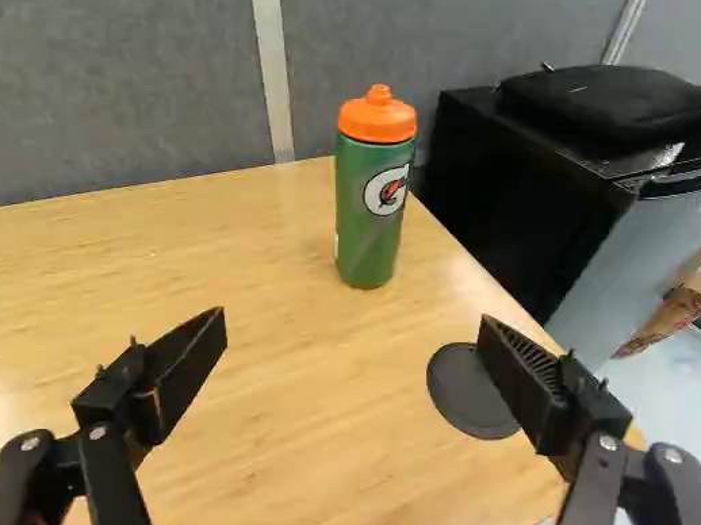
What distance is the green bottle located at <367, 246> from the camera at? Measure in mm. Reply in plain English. Measured from the camera, the green bottle located at <367, 246> is 355mm away.
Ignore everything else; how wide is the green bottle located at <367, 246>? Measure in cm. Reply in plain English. A gripper closing on the green bottle located at <367, 246> needs an opening of about 7.4cm.
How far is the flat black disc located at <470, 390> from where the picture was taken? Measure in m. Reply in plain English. The flat black disc located at <470, 390> sits 0.319m from the camera.
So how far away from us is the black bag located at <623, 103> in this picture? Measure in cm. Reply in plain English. In this image, the depth of the black bag located at <623, 103> is roughly 50.4cm.
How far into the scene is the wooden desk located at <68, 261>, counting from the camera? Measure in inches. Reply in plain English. The estimated depth of the wooden desk located at <68, 261> from the camera is 16.7in.
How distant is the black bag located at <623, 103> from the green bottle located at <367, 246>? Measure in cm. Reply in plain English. A string stretched from the green bottle located at <367, 246> to the black bag located at <623, 103> would measure 49.9cm.
